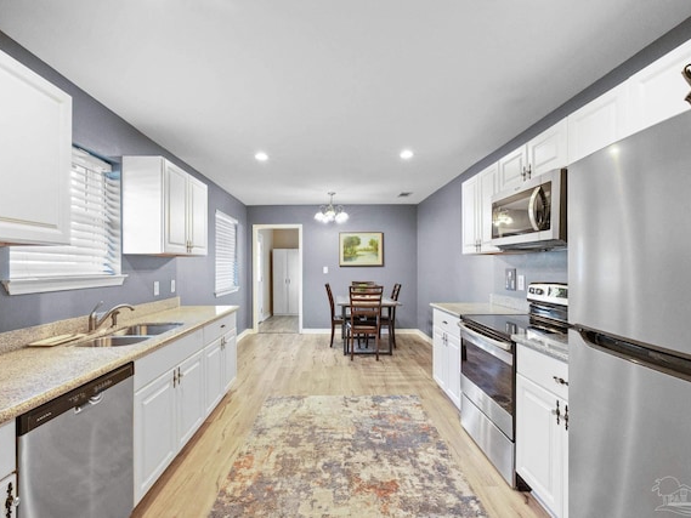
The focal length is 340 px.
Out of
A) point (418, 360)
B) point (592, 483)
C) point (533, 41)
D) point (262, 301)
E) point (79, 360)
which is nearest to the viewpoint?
point (592, 483)

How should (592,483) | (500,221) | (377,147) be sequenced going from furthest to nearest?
1. (377,147)
2. (500,221)
3. (592,483)

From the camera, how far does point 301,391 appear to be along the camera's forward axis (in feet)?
11.4

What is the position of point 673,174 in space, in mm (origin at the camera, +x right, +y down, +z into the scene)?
(828, -215, 897)

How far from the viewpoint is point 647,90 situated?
4.72 ft

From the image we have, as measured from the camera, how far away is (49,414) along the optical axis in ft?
3.67

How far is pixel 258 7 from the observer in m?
1.47

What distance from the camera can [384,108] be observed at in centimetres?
247

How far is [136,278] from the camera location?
273 centimetres

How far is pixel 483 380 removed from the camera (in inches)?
94.2

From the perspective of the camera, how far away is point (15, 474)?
1014mm

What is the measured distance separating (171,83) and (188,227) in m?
1.27

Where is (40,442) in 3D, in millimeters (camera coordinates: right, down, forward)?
(-1019, 612, 1090)

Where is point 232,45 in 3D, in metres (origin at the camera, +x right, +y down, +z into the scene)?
(-0.58, -1.10, 1.72)

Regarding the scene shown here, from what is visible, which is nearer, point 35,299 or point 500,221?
point 35,299

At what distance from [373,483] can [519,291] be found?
79.5 inches

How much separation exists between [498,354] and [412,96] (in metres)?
1.76

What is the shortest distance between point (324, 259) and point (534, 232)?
4524mm

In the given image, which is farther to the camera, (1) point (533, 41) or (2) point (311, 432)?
(2) point (311, 432)

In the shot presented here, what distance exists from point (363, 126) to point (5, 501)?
281 cm

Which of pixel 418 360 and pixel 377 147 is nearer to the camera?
pixel 377 147

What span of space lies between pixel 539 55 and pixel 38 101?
95.4 inches

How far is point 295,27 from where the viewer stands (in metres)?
1.60
